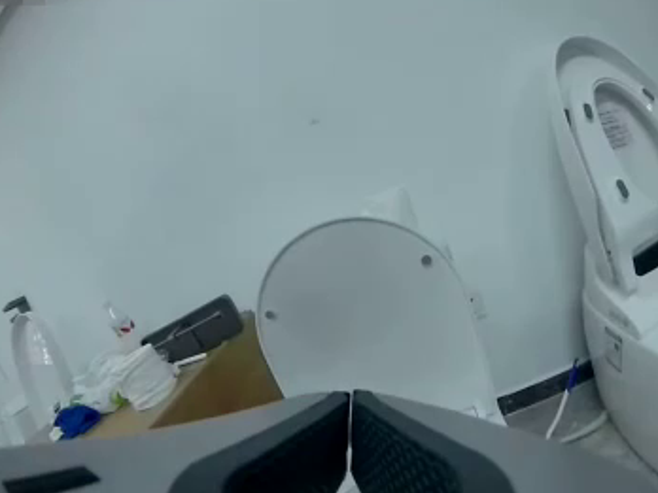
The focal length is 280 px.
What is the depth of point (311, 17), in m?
0.606
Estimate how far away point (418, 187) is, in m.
0.691
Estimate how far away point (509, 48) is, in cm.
59.3
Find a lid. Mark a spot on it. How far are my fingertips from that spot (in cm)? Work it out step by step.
Where the fingertips would meet: at (340, 386), depth: about 10.7 cm
Lid: at (369, 314), depth: about 45.6 cm
Forward = object depth - fingertip depth = 45.6 - 10.7 = 34.9 cm
Right of the fingertips: about 2.6 cm
Down from the fingertips: about 4.8 cm
Total distance = sqrt(forward^2 + right^2 + down^2) = sqrt(34.9^2 + 2.6^2 + 4.8^2) = 35.3 cm
